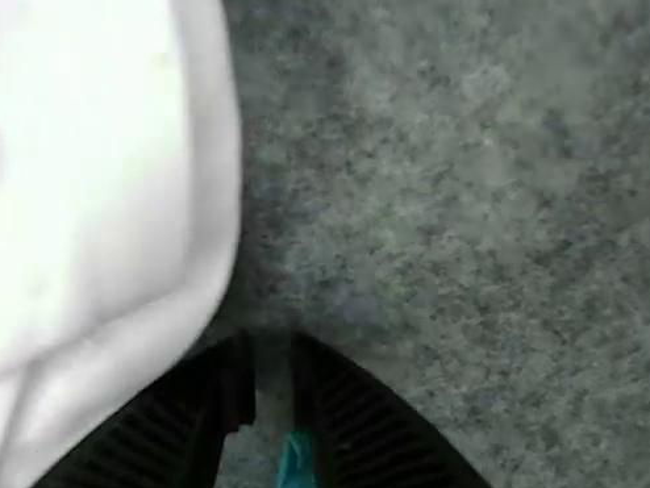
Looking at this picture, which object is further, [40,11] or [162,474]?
[162,474]

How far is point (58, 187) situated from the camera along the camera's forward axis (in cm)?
6.6

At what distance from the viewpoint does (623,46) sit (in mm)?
107

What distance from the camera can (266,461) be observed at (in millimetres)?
135

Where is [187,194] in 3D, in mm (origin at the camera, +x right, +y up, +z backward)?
(-16, 6, -68)

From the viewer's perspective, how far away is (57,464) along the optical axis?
87 millimetres

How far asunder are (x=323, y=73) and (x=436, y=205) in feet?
0.108

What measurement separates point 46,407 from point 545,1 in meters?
0.102

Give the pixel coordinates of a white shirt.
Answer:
[15, 171]

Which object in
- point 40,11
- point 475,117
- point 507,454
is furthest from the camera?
point 507,454

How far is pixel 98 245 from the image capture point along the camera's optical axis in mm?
68

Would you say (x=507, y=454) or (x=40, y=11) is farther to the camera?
(x=507, y=454)

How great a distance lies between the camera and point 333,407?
0.339ft

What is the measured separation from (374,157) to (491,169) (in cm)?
2.2

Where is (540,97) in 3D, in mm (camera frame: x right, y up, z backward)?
(37, 25, -109)

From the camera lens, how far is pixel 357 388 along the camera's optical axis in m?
0.108

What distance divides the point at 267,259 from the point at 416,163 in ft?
0.109

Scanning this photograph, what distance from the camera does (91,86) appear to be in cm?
6.4
